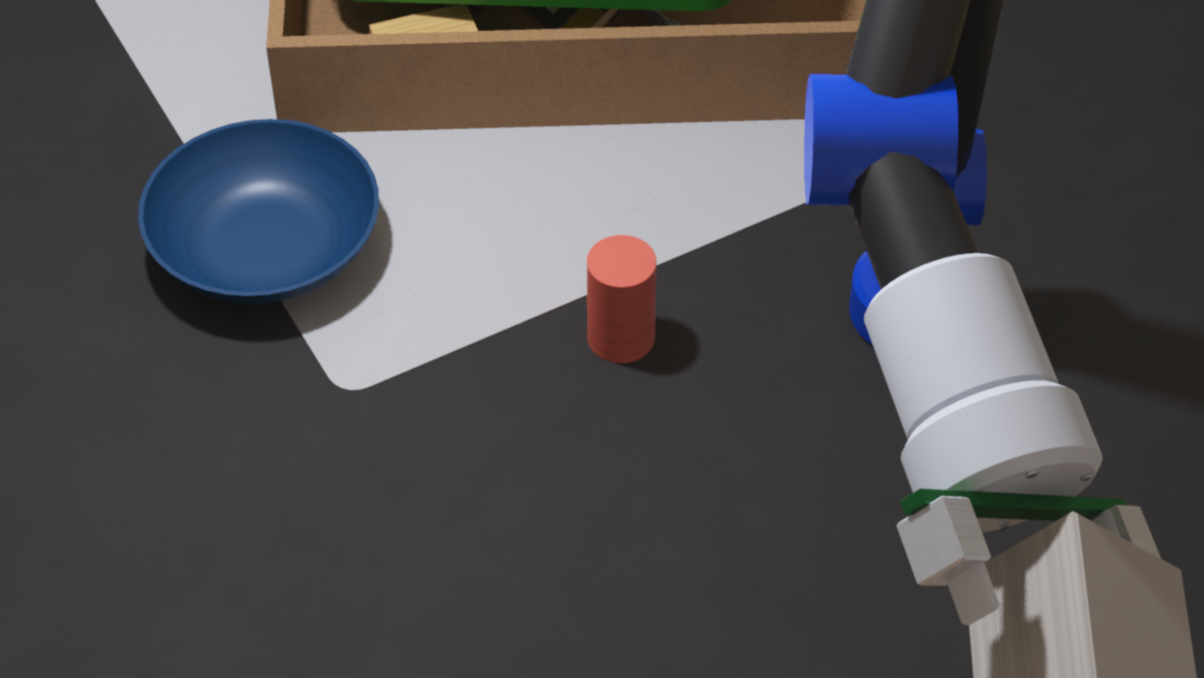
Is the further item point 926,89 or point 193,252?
point 193,252

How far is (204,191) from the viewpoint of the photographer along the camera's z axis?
147.5 centimetres

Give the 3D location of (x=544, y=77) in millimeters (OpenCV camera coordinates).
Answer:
(-36, -163, 1493)

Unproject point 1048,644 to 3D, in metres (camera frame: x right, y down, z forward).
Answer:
(0.161, 0.110, 0.866)

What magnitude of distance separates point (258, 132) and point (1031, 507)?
0.71 m

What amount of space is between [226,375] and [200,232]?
0.360 ft

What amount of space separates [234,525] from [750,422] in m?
0.30

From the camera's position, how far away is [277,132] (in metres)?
1.48

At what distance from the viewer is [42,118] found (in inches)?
60.38

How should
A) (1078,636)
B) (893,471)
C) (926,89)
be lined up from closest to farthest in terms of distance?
(1078,636), (926,89), (893,471)

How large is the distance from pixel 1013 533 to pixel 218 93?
586 mm

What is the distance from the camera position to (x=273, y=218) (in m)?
1.47

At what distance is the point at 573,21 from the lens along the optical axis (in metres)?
1.56

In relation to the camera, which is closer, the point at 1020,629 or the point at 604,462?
the point at 1020,629

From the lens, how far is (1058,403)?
90.0cm

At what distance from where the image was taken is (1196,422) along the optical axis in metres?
1.38

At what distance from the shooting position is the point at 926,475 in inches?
35.64
